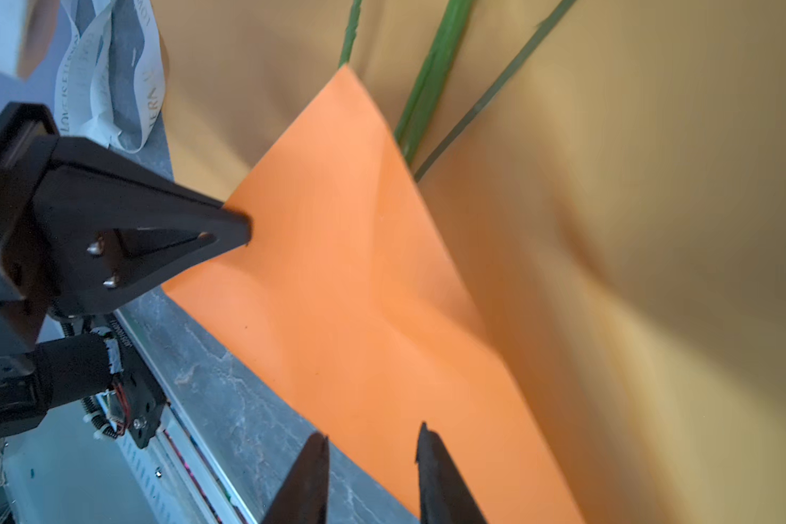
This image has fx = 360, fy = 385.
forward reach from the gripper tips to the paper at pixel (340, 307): 3.5 inches
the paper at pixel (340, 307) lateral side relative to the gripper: left
